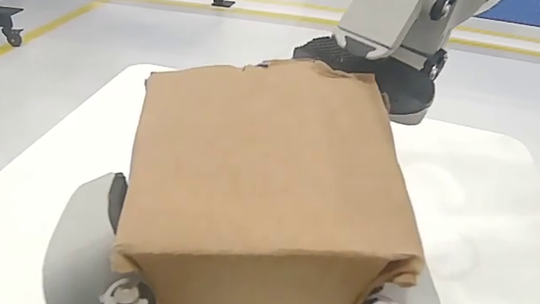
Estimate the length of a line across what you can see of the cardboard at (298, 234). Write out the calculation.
Physical span ≈ 6.7 cm
Opposite edges: (116, 236), (417, 233)
Span in pixels = sqrt((417 - 116)^2 + (236 - 233)^2) = 301 px
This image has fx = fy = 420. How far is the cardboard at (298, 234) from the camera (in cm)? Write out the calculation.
Distance from the camera = focal length * physical span / span in pixels = 420 * 6.7 / 301 = 9.3 cm
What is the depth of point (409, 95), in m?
0.190
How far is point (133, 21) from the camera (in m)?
2.606
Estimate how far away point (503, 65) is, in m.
2.417
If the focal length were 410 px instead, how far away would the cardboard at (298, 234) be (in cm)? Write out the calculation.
Distance from the camera = focal length * physical span / span in pixels = 410 * 6.7 / 301 = 9.1 cm
